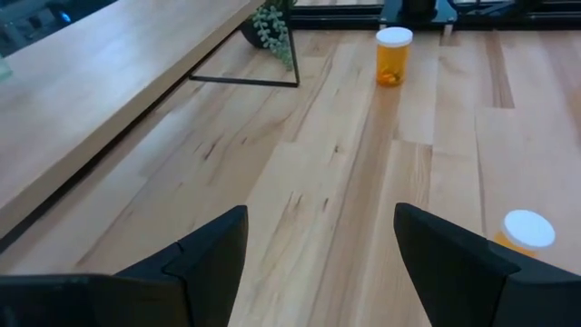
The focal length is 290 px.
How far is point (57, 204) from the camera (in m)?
0.342
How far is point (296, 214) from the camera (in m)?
0.288
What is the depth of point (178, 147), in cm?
38.4
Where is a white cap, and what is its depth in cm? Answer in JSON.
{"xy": [394, 36], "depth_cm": 37.7}
